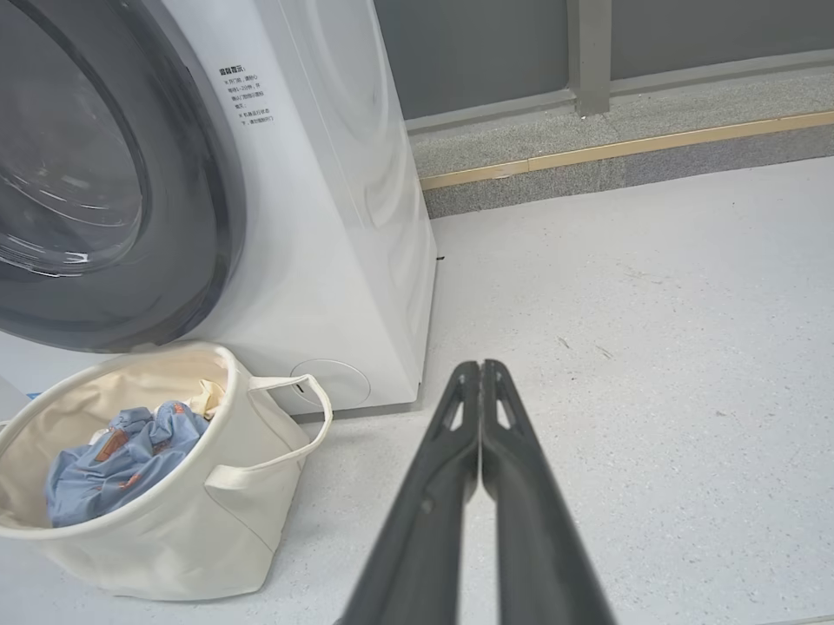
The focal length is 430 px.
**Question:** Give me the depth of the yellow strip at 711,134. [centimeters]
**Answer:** Its depth is about 101.9 centimeters.

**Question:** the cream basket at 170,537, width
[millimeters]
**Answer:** Roughly 347 millimeters.

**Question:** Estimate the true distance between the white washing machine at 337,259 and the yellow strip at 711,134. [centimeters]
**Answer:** It's about 97.0 centimeters.

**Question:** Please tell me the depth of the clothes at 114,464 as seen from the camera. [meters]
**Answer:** Estimated at 0.428 meters.

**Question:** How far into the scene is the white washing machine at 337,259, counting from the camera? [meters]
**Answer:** Around 0.477 meters.

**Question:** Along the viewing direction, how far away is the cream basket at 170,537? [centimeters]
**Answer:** It's about 39.5 centimeters away.

